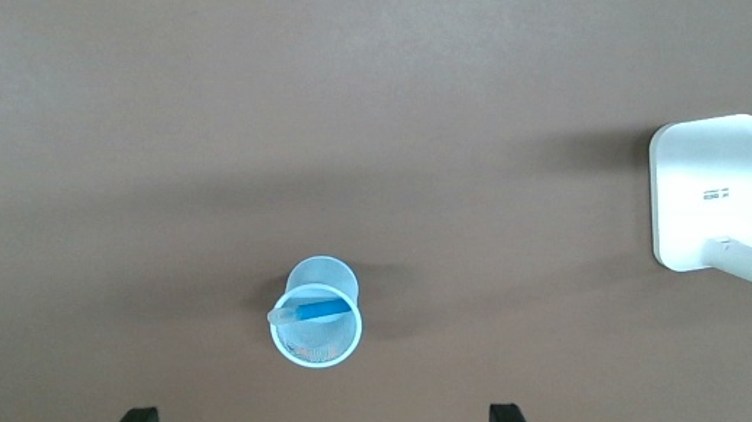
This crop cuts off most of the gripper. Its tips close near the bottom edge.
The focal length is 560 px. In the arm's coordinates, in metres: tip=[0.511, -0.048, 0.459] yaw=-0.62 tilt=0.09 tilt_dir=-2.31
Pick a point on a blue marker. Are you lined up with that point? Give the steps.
Blue marker: at (279, 317)
Where the gripper would land: (351, 181)
Error right in the picture ~ -0.073 m
Error up in the picture ~ -0.123 m
Picture right, in the arm's axes = (cos(yaw), sin(yaw)) = (cos(-0.62), sin(-0.62)) = (0.814, -0.581)
Picture up, in the arm's axes = (-sin(yaw), cos(yaw)) = (0.581, 0.814)
Move = error right * picture right + error up * picture up = -0.073 * (0.814, -0.581) + (-0.123) * (0.581, 0.814) = (-0.131, -0.058) m
Goal = tip + move = (0.511, -0.048) + (-0.131, -0.058) = (0.380, -0.106) m
Length of the move = sqrt((-0.131)**2 + (-0.058)**2) = 0.143 m
Lined up (within 0.02 m)? 0.143 >= 0.02, so no
